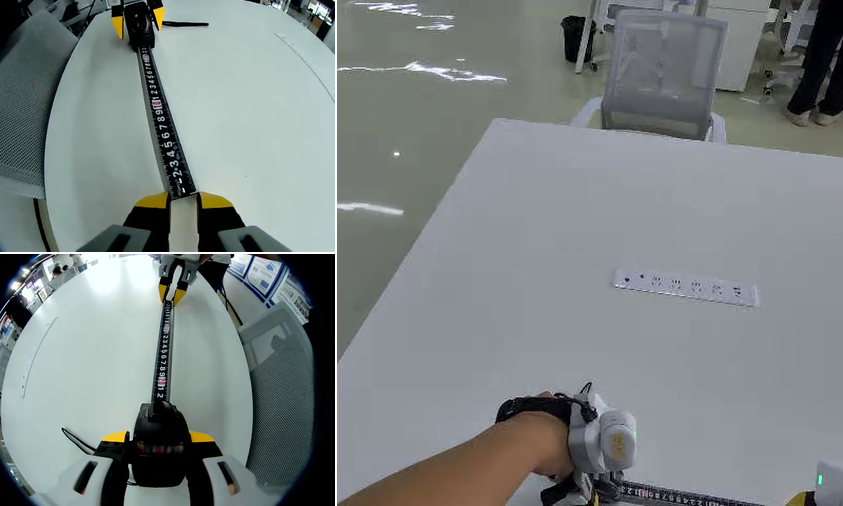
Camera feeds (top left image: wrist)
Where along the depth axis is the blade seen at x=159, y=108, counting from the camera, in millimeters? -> Roughly 161 millimeters
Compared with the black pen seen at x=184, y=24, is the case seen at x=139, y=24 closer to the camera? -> Yes
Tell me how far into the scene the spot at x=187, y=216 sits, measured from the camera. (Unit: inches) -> Roughly 4.5 inches
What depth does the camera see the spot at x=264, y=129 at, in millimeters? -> Roughly 147 millimeters
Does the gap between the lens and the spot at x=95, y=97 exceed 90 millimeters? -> Yes
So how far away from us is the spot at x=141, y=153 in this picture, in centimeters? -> Roughly 14.8 centimeters
